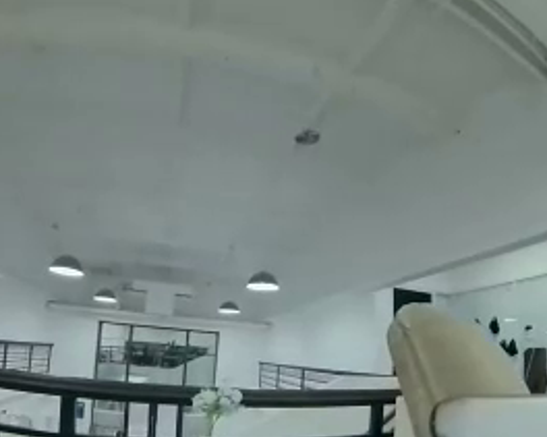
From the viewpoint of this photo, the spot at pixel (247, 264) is 5.78 m away.
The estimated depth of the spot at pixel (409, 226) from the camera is 3.46 m.
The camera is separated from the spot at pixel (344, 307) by 4.96 m.
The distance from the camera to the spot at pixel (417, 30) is 2.39 m.
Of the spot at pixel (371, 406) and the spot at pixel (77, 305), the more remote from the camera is the spot at pixel (77, 305).
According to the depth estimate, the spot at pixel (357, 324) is 4.60 m from the camera.
